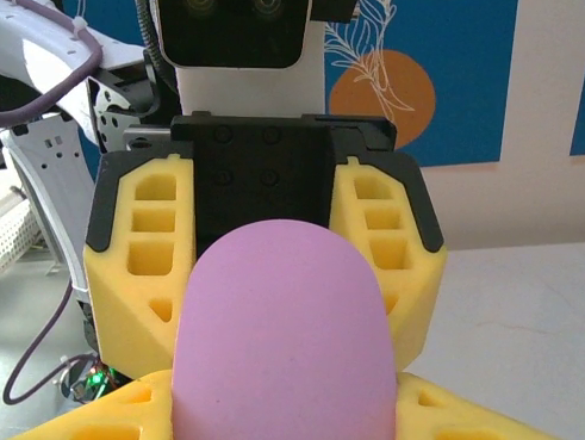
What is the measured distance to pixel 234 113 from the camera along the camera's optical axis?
0.541 feet

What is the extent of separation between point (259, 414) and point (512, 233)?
0.851 meters

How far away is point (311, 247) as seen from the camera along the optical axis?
0.301 ft

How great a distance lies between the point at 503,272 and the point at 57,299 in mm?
722

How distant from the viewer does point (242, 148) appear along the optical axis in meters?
0.157

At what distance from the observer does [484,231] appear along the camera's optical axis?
830mm

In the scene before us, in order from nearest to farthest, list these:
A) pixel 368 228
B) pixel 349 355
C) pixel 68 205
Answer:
pixel 349 355 < pixel 368 228 < pixel 68 205

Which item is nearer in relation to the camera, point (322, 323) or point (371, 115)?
point (322, 323)

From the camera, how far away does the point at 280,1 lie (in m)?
0.126

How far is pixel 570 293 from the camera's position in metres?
0.659

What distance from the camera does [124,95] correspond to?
10.57 inches

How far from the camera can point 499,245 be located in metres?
0.842

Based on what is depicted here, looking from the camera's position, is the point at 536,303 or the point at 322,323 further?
the point at 536,303

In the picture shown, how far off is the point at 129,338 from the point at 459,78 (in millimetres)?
709

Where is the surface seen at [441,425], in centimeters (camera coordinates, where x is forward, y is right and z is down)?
(7.1, 2.3, 3.1)

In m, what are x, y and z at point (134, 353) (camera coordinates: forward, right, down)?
(0.105, -0.036, 0.031)

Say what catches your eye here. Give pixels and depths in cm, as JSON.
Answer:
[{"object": "case", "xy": [284, 366], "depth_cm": 7.8}]

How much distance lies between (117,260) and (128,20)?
68.6 centimetres
